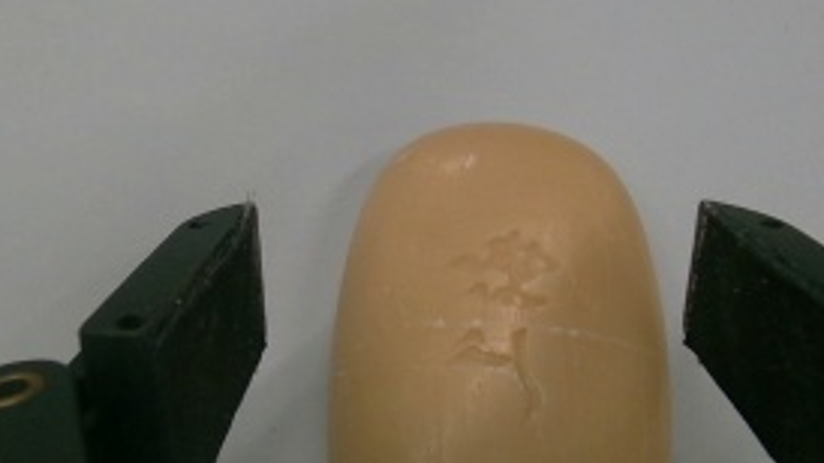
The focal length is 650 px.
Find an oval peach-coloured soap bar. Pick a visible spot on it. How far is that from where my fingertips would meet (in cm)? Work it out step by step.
Where the fingertips would meet: pixel (468, 245), depth ~ 11.2 cm
Oval peach-coloured soap bar: pixel (500, 389), depth ~ 10.1 cm
Ahead = object depth - fingertip depth = 10.1 - 11.2 = -1.1 cm
Right of the fingertips ~ 0.4 cm
Down from the fingertips ~ 2.2 cm
Straight-line distance = sqrt(ahead**2 + right**2 + down**2) = sqrt((-1.1)**2 + 0.4**2 + 2.2**2) = 2.5 cm
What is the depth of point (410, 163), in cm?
12.6
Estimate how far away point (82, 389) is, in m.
0.067
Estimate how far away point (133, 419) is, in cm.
6.7
